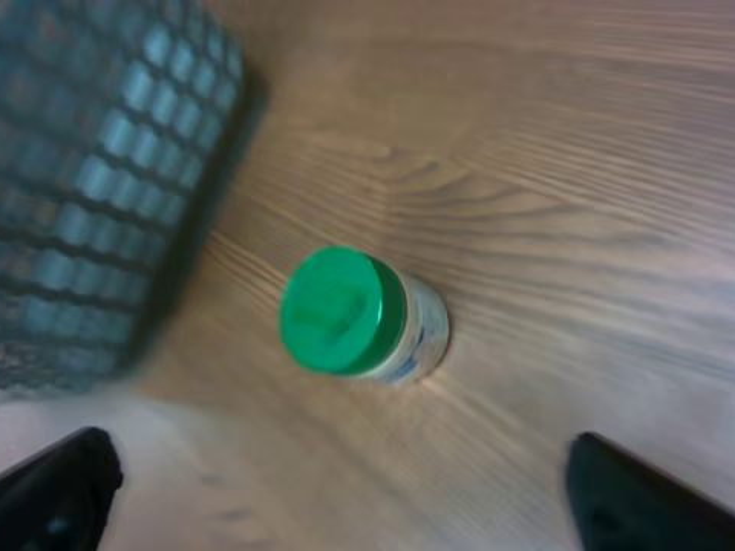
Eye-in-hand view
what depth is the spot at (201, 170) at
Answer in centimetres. Roughly 41.5 cm from the viewpoint.
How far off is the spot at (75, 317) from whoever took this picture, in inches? 14.6 in from the camera.
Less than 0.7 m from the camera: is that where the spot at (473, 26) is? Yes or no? yes
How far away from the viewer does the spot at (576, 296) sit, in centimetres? Roughly 27.2 cm from the viewpoint.
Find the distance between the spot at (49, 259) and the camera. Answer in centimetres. About 33.6 cm from the camera.
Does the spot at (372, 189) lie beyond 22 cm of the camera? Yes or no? yes
